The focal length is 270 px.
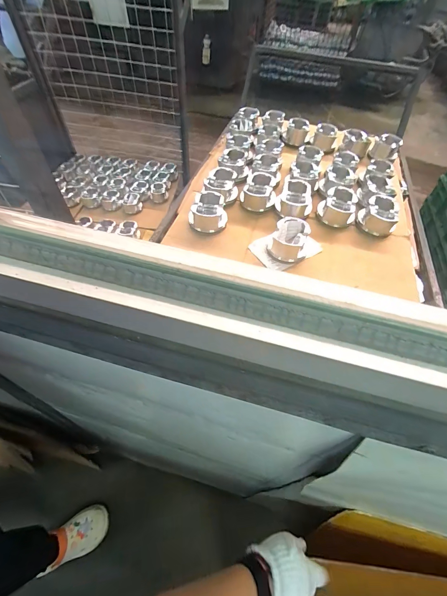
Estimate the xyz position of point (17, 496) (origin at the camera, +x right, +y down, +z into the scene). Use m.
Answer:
(-0.665, 0.641, 0.882)

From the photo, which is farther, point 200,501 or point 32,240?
point 200,501

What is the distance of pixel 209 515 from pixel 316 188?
1.063 m

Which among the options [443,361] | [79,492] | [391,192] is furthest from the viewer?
[79,492]

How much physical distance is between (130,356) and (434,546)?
2.017ft

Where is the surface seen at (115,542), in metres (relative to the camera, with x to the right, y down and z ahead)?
(-0.341, 0.769, 0.861)

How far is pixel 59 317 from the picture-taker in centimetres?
16.2

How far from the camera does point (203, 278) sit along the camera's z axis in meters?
0.137

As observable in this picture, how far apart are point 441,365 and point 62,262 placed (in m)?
0.198

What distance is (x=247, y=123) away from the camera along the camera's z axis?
3.042ft

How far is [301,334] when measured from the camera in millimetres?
133

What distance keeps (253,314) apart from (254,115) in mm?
1051

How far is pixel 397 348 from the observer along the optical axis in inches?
5.11

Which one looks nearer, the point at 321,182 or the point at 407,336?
the point at 407,336

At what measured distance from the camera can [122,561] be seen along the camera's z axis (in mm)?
828

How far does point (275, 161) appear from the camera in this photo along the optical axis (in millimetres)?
772

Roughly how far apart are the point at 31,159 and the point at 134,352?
0.592m

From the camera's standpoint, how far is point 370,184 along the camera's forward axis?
0.739 metres

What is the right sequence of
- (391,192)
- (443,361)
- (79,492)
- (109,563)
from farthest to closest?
(79,492), (109,563), (391,192), (443,361)

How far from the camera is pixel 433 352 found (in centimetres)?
12.8

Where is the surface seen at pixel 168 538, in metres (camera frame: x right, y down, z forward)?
(-0.174, 0.756, 0.861)

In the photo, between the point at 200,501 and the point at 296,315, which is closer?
the point at 296,315

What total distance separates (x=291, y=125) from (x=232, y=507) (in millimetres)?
1279
